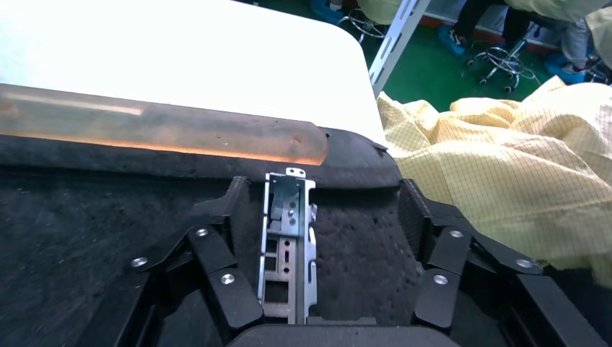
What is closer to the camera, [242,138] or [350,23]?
[242,138]

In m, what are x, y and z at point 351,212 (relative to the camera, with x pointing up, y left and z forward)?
(-0.027, -0.033, 0.244)

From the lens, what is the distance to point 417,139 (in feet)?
1.247

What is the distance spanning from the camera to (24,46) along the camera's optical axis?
0.264 metres

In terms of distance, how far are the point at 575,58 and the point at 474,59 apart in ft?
2.855

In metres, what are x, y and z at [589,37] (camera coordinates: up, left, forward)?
(1.070, -2.161, 2.392)

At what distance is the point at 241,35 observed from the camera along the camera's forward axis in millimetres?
366

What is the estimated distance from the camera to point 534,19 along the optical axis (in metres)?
2.007

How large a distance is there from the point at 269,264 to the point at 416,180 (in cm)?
21.1

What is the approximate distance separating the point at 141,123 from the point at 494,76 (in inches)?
103.63

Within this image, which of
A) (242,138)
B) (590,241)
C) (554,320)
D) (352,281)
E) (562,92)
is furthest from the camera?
(562,92)

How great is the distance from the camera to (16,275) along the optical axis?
0.161 m

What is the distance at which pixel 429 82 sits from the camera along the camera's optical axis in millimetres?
1991

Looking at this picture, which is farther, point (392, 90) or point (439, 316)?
point (392, 90)

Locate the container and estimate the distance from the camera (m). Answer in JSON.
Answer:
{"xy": [286, 246], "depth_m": 0.208}

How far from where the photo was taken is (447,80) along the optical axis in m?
2.075

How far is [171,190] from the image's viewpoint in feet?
0.692

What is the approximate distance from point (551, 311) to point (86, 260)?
20.8 centimetres
